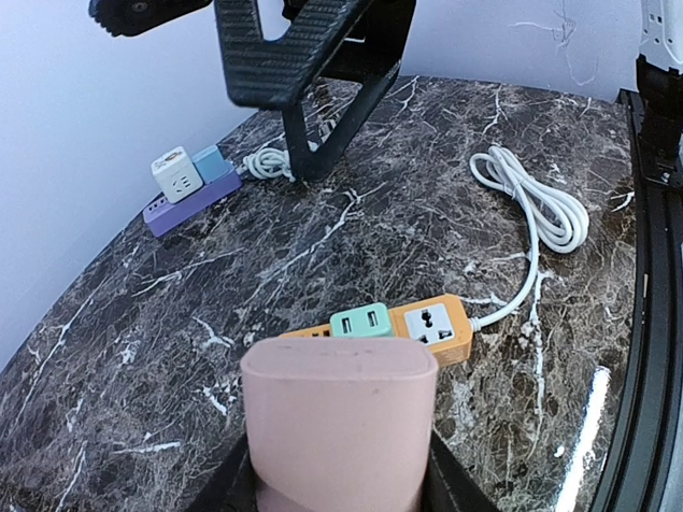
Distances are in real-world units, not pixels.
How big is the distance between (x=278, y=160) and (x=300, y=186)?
50 mm

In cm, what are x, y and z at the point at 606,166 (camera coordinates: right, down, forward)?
(35.0, -11.8, 39.1)

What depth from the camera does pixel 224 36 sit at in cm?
7.1

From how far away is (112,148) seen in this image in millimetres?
536

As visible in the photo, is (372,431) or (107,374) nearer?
(372,431)

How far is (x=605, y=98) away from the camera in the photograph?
554 millimetres

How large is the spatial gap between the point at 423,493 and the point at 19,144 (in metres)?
0.65

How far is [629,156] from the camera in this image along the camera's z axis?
1.289 feet

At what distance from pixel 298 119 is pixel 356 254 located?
236mm

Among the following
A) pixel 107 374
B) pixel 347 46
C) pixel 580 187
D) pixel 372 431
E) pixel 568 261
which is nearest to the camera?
pixel 372 431

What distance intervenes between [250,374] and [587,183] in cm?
46.1

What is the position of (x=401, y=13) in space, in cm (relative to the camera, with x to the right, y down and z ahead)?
(2.6, -10.4, 13.3)

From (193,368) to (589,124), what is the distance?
0.63 m

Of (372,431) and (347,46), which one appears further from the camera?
(347,46)

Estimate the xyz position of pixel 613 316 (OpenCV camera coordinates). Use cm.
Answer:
(24.4, 5.4, 26.6)

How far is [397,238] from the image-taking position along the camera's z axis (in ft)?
1.29

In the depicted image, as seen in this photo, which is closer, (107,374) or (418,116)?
(107,374)

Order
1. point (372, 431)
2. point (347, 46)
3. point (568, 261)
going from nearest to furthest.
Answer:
point (372, 431) < point (347, 46) < point (568, 261)

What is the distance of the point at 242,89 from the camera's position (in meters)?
0.07

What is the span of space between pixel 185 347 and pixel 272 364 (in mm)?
329

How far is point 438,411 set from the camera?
26.0 cm

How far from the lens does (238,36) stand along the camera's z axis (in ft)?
0.23

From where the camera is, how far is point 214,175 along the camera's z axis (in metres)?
0.51
